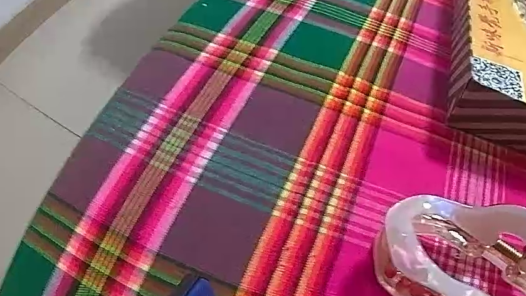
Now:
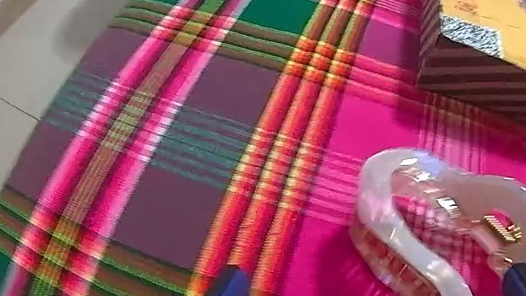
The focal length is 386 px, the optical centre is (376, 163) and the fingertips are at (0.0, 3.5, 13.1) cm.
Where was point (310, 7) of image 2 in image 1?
[347, 43]
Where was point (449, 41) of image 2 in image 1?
[477, 85]
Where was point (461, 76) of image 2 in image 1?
[487, 117]
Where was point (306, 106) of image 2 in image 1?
[345, 139]
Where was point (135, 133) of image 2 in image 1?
[182, 155]
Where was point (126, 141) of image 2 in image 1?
[174, 161]
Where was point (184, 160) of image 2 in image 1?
[230, 184]
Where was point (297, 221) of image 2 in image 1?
[335, 245]
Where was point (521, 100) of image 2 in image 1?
out of view
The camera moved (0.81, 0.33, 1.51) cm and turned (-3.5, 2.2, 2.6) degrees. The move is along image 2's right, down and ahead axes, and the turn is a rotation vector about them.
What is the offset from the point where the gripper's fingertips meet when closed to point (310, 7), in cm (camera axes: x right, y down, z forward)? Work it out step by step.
Match in image 1: (347, 43)
Lens distortion: too large to triangulate
Depth ≈ 20.3 cm
Right of the camera ≈ -3.8 cm
Down from the camera ≈ -8.8 cm
Offset = (right, down, depth) - fingertips = (-3.8, -8.8, 20.3) - (0.0, 3.5, 13.1) = (-3.8, -12.3, 7.2) cm
Would the fingertips close on that exact spot? no
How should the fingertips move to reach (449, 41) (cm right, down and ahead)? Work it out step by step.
Match in image 1: (477, 85)
Lens distortion: too large to triangulate
Depth ≈ 16.1 cm
Right of the camera ≈ 3.2 cm
Down from the camera ≈ -5.4 cm
Offset = (right, down, depth) - fingertips = (3.2, -5.4, 16.1) - (0.0, 3.5, 13.1) = (3.2, -8.9, 3.0) cm
Would the fingertips close on that exact spot? no
